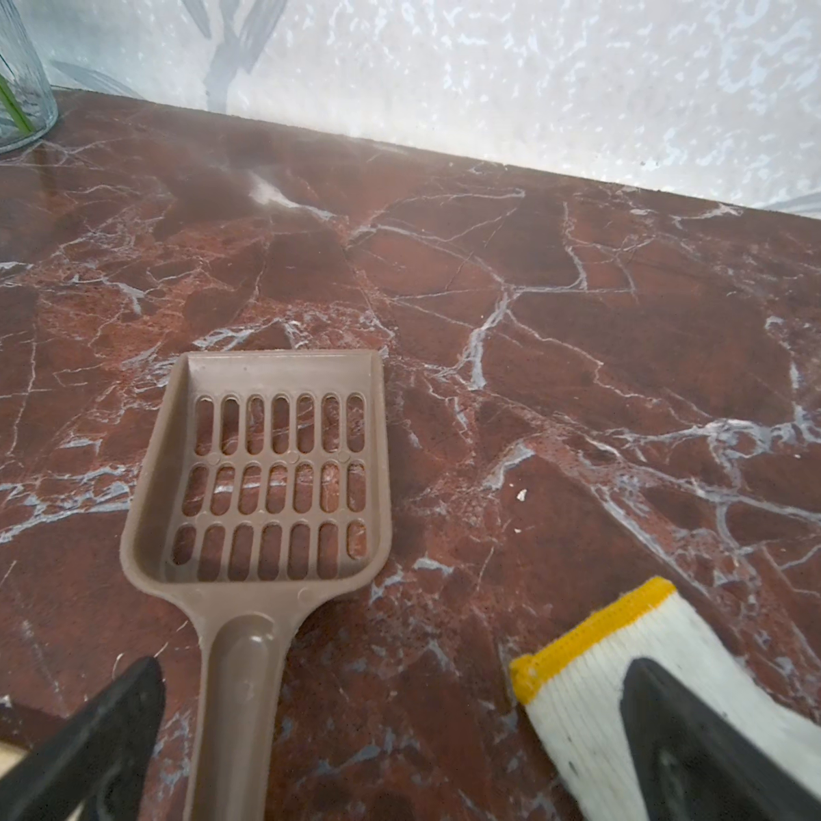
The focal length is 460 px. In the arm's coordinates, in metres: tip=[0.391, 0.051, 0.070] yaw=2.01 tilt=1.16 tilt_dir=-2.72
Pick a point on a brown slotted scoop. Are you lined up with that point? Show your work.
Brown slotted scoop: at (258, 528)
Where the gripper would land if lowered vertically: (383, 727)
Error right in the image ≈ -0.050 m
Error up in the image ≈ 0.059 m
Image right, in the arm's axes = (cos(yaw), sin(yaw)) = (cos(2.01), sin(2.01)) = (-0.425, 0.905)
Image up, in the arm's axes = (-sin(yaw), cos(yaw)) = (-0.905, -0.425)
Move = error right × image right + error up × image up = -0.050 × (-0.425, 0.905) + 0.059 × (-0.905, -0.425) = (-0.032, -0.070) m
New position = tip + move = (0.391, 0.051) + (-0.032, -0.070) = (0.359, -0.019) m
Distance to move = √((-0.032)² + (-0.070)²) = 0.077 m
Lined up (within 0.02 m)? 0.077 ≥ 0.02, so no
